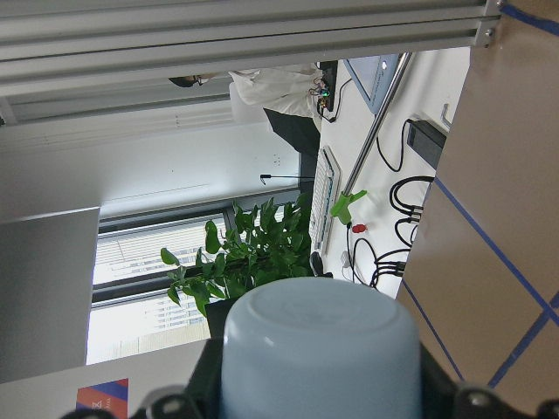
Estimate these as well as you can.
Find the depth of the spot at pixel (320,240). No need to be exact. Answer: About 147 centimeters
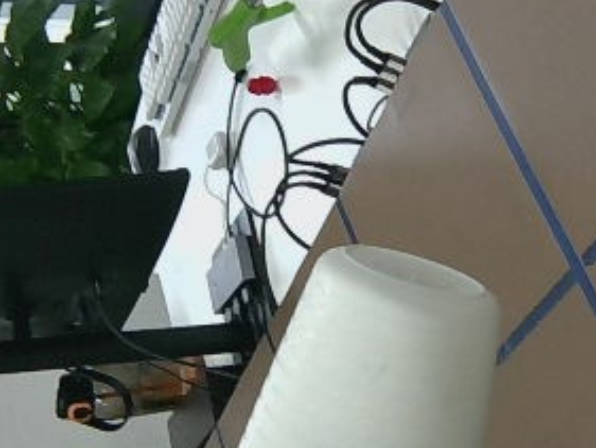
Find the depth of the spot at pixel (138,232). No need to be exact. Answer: About 116 centimeters
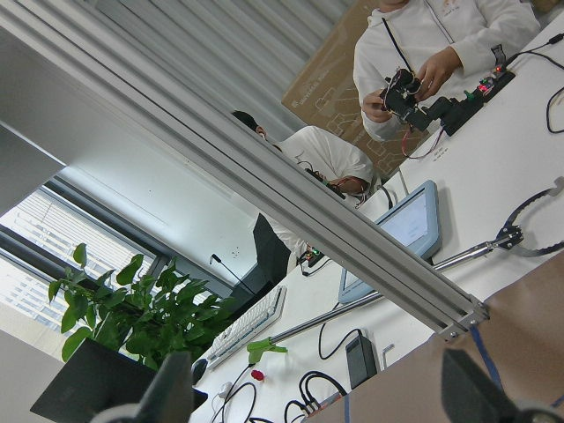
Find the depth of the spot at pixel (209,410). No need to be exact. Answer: About 128 centimeters
